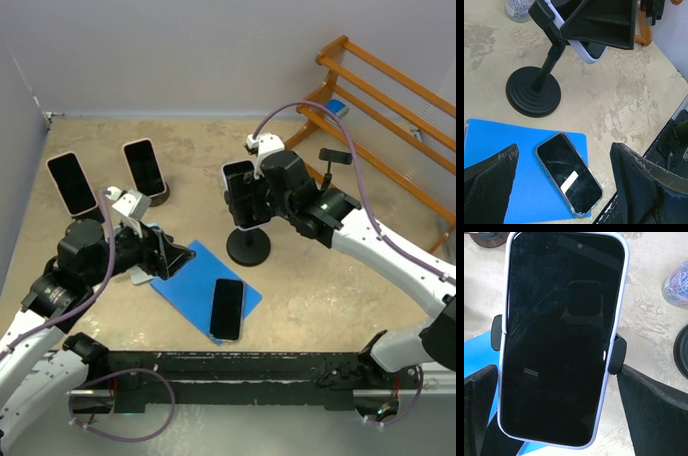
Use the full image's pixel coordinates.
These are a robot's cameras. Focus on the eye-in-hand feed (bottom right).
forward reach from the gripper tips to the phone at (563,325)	0.5 in
